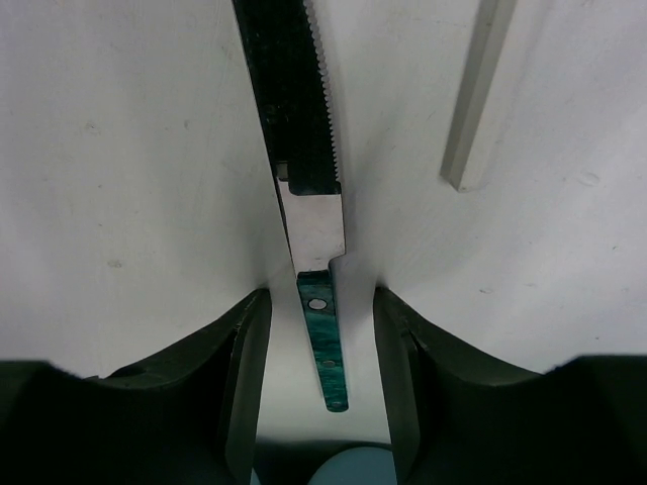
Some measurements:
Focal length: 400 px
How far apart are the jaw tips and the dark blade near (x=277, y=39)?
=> 9.2 centimeters
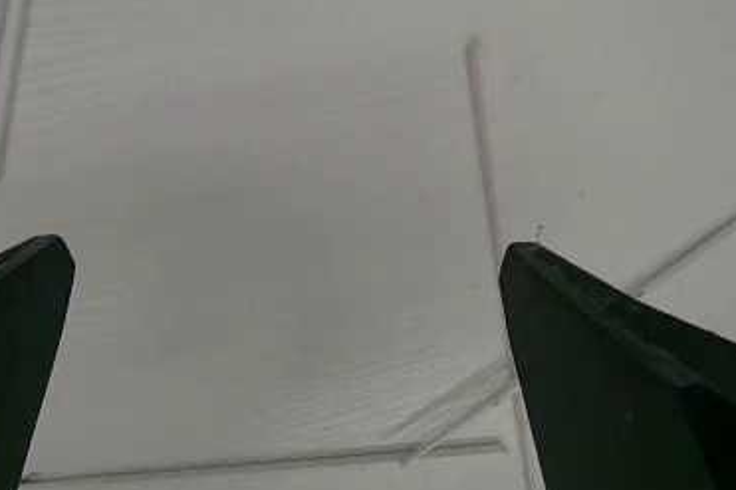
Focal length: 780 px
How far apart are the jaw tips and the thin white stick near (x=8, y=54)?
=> 15.1 centimeters
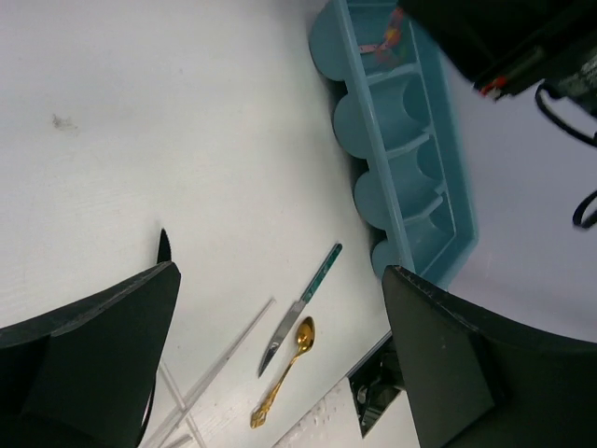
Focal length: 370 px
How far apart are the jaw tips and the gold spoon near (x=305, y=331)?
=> 39.0 centimeters
